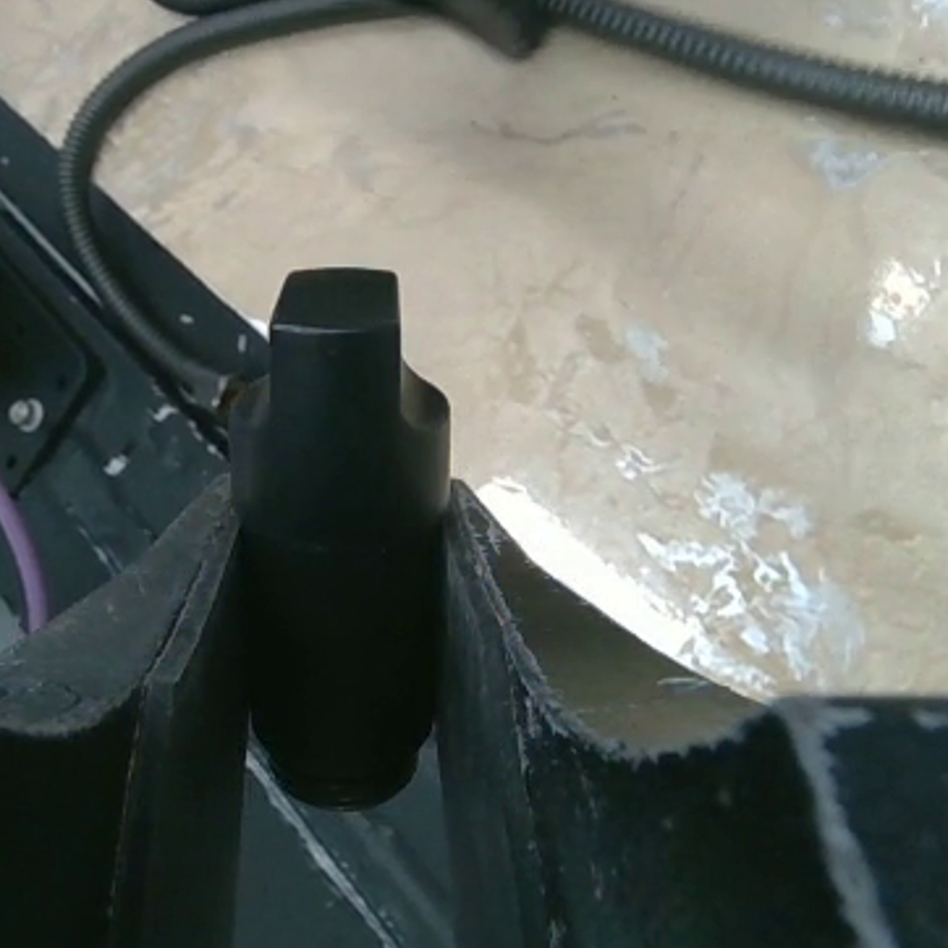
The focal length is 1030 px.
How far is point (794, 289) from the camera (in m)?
0.269
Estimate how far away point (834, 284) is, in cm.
26.4
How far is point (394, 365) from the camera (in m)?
0.108
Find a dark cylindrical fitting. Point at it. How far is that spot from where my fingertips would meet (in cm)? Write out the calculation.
Where the fingertips would meet: pixel (343, 501), depth ≈ 14.9 cm
Dark cylindrical fitting: pixel (339, 388), depth ≈ 10.6 cm
Forward = object depth − fingertip depth = 10.6 − 14.9 = -4.3 cm
Right of the fingertips ≈ 0.0 cm
Down from the fingertips ≈ -1.7 cm
Straight-line distance = √(forward² + right² + down²) = √((-4.3)² + 0.0² + (-1.7)²) = 4.6 cm
